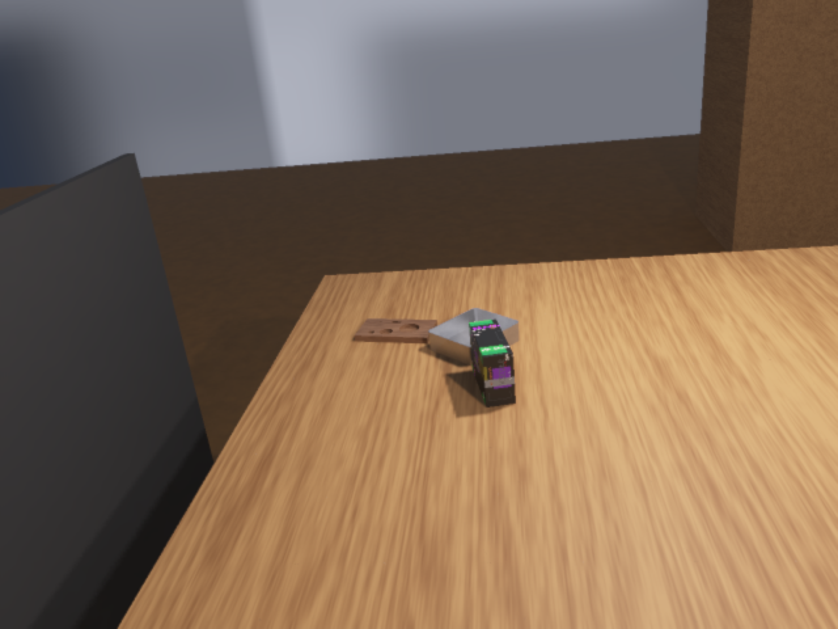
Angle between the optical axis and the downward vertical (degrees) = 66
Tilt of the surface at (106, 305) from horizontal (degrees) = 90
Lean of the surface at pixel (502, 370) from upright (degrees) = 0
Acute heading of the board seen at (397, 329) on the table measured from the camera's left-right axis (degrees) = 15
